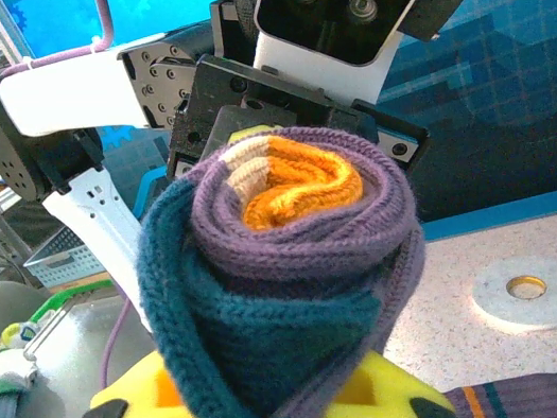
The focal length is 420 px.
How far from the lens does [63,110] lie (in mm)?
331

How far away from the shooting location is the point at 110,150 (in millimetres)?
791

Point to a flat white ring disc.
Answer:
[527,292]

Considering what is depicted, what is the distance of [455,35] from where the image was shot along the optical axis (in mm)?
596

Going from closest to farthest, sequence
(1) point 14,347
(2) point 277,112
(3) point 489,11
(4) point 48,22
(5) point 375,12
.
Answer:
(5) point 375,12 → (2) point 277,112 → (3) point 489,11 → (4) point 48,22 → (1) point 14,347

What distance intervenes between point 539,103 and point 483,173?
0.427ft

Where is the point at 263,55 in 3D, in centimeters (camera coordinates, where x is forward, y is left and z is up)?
(15.7, 0.6, 5.9)

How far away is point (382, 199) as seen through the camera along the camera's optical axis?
72 millimetres

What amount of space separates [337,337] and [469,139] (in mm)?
682

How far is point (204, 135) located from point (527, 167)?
66.5cm

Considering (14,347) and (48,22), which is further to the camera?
(14,347)

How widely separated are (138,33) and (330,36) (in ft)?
1.954

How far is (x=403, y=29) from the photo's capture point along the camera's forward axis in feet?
0.422

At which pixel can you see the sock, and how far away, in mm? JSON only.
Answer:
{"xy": [281, 256], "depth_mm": 63}

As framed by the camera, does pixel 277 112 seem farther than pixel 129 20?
No

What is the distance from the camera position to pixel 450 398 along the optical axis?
0.424 metres

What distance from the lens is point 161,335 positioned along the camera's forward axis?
6.0cm

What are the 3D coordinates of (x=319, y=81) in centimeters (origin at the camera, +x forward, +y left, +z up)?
(16.0, -1.6, 4.9)

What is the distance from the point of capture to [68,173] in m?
0.408
